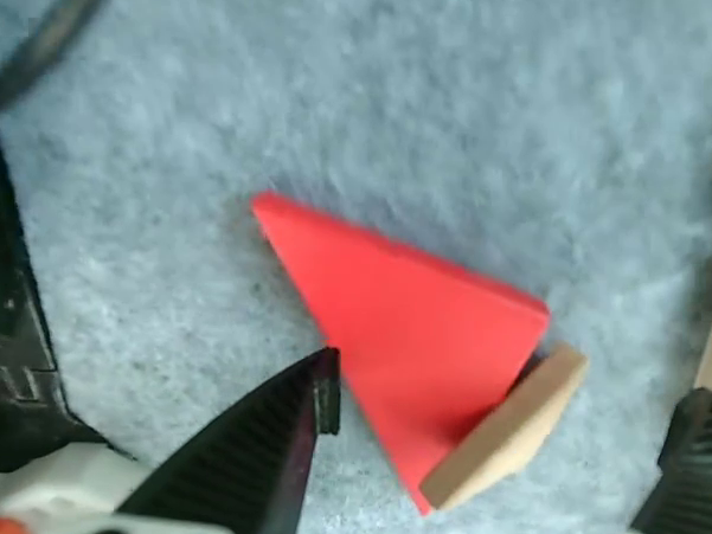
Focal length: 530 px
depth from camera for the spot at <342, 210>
4.5 in.
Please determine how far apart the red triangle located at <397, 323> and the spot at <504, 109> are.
2.0 in.
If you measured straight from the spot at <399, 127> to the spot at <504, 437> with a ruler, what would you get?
2.8 in.
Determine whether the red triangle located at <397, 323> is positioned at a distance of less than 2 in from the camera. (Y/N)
N.
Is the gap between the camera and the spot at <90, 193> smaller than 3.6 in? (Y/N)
N.
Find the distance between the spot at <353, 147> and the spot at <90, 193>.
2.3 in.
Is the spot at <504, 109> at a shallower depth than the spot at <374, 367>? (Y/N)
Y.
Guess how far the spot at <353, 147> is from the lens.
4.3 in.
